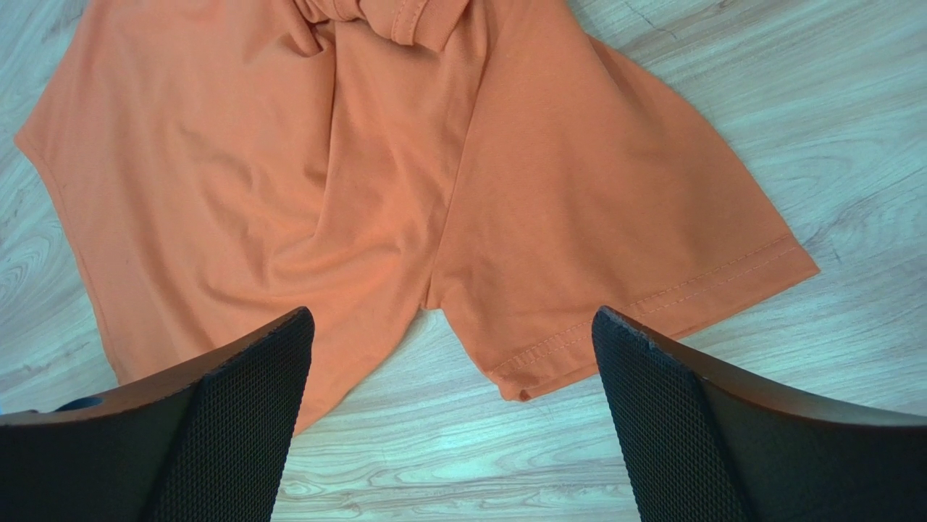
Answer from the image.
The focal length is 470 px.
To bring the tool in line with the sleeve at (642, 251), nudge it right.
